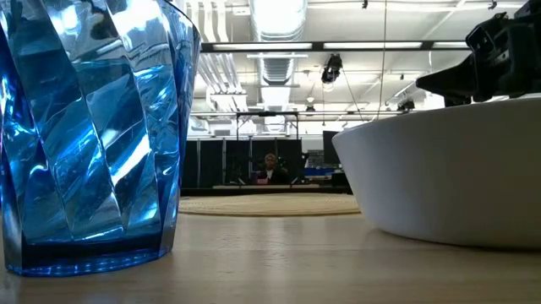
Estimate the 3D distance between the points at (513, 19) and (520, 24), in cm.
6.5
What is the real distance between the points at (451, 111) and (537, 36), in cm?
14.2
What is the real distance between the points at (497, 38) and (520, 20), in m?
0.06
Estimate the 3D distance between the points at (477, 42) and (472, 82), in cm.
8.0
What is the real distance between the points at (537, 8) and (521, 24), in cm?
12.1
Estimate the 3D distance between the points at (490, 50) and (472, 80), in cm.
6.0
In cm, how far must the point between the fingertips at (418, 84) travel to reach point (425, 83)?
1.1
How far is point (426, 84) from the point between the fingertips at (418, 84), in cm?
1.3
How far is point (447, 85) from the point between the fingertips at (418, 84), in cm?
3.9
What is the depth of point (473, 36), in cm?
41.9
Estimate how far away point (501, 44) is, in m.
0.38
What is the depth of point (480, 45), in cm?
41.3
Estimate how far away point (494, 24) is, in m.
0.38
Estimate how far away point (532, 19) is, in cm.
39.3
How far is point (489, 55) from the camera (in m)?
0.40
